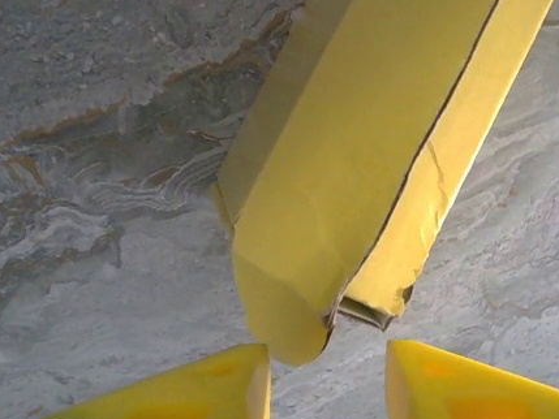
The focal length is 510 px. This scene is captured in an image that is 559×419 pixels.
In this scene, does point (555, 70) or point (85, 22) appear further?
point (555, 70)

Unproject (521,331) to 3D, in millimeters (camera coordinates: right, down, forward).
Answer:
(124, 63, 257)

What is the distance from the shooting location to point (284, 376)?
246 mm

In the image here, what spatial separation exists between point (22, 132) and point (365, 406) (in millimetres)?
200

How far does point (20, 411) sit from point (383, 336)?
0.166 meters

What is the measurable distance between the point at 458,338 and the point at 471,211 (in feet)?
0.211

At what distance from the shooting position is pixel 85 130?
0.221m

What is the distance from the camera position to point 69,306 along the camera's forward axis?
23.1cm

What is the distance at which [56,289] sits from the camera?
0.229 m

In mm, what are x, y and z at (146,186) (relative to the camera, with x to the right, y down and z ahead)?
(-57, -10, 227)

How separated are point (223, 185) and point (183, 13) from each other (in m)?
0.076

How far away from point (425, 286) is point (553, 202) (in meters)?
0.079

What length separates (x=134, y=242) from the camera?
230mm

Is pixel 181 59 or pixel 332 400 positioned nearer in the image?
pixel 181 59

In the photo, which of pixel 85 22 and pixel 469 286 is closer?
pixel 85 22

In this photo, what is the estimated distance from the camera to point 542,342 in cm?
25.9

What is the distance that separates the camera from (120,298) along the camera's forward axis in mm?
232

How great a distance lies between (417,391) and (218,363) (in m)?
0.031

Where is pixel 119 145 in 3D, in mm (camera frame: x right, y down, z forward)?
(-68, -28, 224)

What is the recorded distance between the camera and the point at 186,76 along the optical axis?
0.223 metres

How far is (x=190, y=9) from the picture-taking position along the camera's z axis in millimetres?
219
